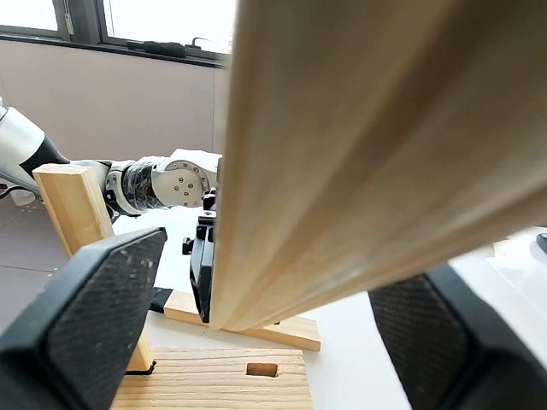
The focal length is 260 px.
Input: Relative to the point at (519,357), how far back does the point at (481,121) sit, in mm?
Output: 28 mm
Input: How far does the camera sit from the point at (175,159)?
(A) 325 mm (B) 158 mm (C) 77 mm (D) 668 mm
Output: A
Input: I'd like the distance from the camera to the point at (361,206).
(A) 78 mm (B) 168 mm (C) 36 mm
Output: A
Input: Please report the distance between the lens and the point at (73,218).
(A) 179 mm (B) 336 mm
Output: A
